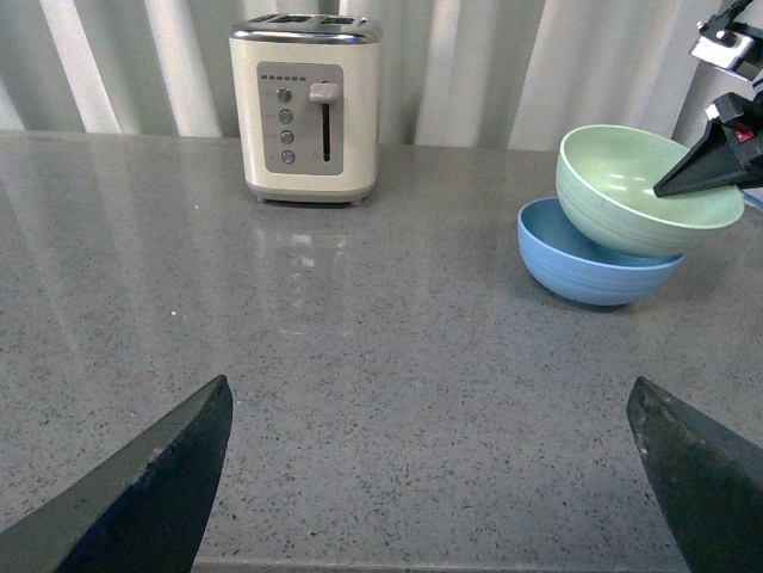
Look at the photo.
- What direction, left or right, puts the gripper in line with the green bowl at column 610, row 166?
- right
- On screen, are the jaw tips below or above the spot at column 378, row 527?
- above
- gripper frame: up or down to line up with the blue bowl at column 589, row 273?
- down
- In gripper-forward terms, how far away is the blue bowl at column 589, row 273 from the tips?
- 23.4 cm
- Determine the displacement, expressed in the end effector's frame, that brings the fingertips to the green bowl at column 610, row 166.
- right 19.9 cm, down 4.5 cm and forward 34.9 cm
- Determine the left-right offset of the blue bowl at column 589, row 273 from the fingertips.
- right 14.6 cm
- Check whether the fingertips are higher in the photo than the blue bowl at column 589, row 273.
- nope
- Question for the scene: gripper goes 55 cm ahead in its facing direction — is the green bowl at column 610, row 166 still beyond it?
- nope
